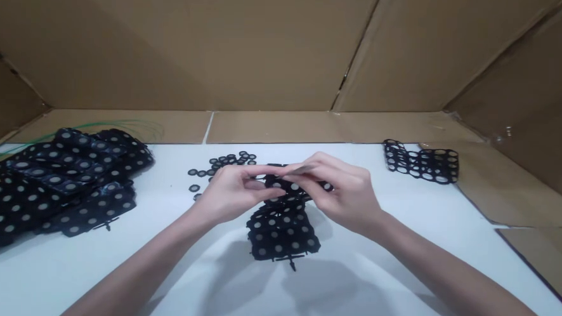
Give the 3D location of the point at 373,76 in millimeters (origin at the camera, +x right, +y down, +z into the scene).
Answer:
(230, -271, 500)

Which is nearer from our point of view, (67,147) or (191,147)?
(67,147)

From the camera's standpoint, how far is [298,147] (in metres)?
0.469

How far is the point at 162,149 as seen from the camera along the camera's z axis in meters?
0.424

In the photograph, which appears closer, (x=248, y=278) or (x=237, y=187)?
(x=237, y=187)

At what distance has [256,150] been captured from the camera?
44.8 cm

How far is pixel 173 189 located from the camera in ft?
1.182

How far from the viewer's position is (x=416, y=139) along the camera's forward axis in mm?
521

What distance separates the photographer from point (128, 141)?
361 mm

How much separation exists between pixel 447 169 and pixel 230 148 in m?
0.460

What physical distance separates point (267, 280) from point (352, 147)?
36.8cm

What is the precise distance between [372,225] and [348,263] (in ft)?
0.528

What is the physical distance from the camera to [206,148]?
0.440 m

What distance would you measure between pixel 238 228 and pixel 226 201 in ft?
0.473

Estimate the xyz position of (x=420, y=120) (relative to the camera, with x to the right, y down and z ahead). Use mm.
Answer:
(401, -147, 604)

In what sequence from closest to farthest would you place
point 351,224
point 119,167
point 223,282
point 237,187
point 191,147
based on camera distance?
point 351,224, point 237,187, point 223,282, point 119,167, point 191,147

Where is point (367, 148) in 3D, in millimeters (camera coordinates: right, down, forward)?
(201, -32, 488)

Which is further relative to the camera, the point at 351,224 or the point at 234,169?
the point at 234,169

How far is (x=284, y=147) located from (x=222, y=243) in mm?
270

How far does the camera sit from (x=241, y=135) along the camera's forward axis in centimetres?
47.9

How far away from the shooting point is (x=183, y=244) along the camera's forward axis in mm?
193

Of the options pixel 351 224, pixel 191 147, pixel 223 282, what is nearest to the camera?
pixel 351 224

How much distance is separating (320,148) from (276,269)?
0.308 meters
